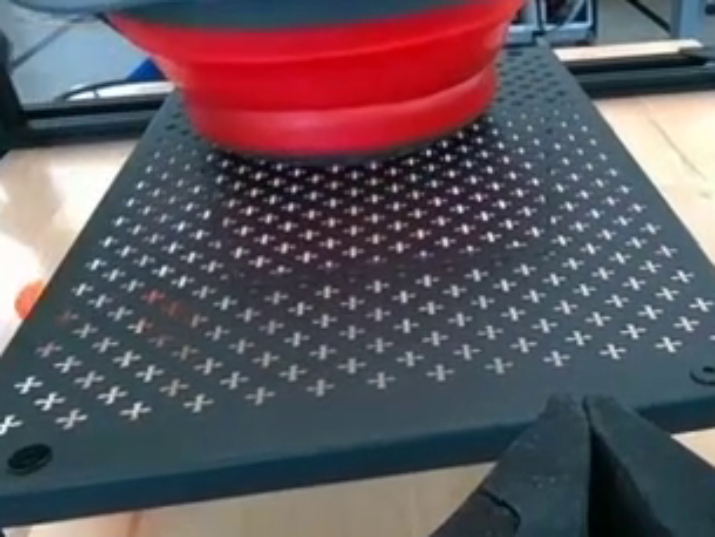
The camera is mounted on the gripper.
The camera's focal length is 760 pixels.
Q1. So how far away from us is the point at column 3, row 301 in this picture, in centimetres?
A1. 54.3 centimetres

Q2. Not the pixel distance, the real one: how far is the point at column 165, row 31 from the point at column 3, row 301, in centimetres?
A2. 33.2 centimetres

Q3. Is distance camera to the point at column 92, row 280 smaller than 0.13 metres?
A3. nope

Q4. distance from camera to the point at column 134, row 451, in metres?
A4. 0.195 metres

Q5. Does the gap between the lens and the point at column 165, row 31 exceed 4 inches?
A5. yep

